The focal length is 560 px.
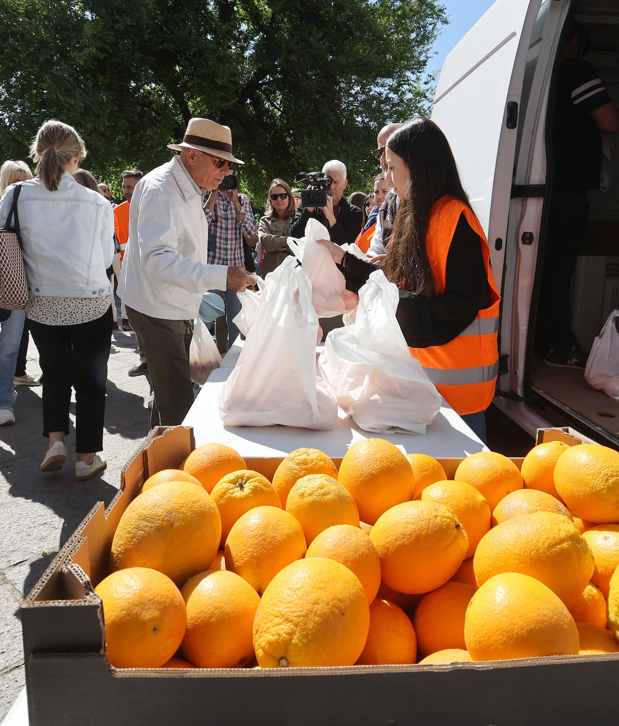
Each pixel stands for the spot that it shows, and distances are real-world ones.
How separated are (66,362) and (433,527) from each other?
2.90m

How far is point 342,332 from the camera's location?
213cm

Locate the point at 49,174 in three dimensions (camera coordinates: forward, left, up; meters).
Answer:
(3.04, 1.41, 1.02)

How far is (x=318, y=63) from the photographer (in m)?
13.2

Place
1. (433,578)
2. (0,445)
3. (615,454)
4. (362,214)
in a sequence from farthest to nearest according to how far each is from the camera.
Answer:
(362,214) > (0,445) > (615,454) > (433,578)

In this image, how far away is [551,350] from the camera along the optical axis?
4.30 m

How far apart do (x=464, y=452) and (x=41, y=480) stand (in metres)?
2.72

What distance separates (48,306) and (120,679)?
2.88 meters

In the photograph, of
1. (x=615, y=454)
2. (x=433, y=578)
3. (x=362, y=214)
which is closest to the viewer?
(x=433, y=578)

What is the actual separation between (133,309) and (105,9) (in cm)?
1203

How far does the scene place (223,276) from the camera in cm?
249

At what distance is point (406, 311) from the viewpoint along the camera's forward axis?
213 cm

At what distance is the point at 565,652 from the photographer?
0.70 metres

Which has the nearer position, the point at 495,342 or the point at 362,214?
the point at 495,342

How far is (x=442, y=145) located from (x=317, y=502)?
64.4 inches

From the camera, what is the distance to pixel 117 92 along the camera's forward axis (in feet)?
43.0

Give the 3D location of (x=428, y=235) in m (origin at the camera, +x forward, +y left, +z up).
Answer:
(2.17, -0.46, 0.49)

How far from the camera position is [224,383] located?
2.17m

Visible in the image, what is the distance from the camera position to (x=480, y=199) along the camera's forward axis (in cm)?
306

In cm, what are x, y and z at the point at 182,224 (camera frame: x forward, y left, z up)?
(271, 61, 67)

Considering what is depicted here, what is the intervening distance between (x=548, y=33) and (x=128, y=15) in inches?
472

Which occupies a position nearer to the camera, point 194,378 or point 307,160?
point 194,378
